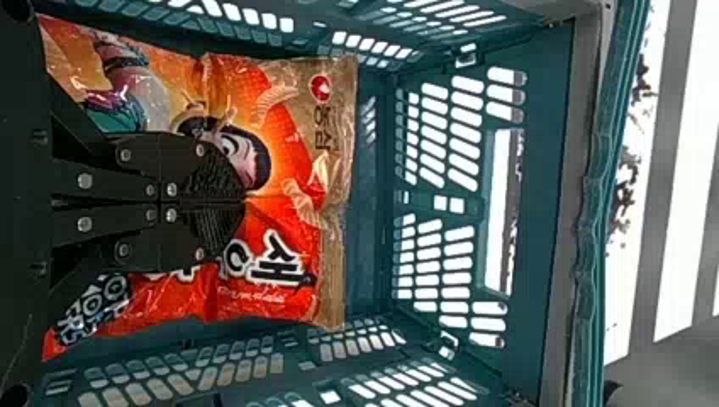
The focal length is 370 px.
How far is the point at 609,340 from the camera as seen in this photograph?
6.687 feet

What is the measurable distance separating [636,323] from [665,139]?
3.587ft

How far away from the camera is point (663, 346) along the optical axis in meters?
2.404

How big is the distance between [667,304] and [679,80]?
4.594 feet

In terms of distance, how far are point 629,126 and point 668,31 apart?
60.7cm

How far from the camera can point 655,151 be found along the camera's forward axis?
6.757 feet

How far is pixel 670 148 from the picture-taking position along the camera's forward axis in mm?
2148

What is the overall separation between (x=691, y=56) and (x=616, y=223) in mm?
1142

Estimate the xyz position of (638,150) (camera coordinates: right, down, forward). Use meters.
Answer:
(1.500, -0.279, 1.960)

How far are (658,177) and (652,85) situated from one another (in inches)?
20.92

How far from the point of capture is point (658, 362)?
2390 millimetres

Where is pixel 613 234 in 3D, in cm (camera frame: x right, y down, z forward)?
(134.1, 17.6, 193.1)

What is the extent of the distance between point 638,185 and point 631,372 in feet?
3.784

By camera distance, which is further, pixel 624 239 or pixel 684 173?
pixel 684 173

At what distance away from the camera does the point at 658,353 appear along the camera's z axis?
2.375m

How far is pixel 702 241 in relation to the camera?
8.330 feet

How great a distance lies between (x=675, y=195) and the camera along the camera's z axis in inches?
88.62

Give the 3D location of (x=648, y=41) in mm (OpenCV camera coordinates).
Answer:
(1499, -833, 1889)

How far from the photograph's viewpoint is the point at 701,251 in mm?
2536
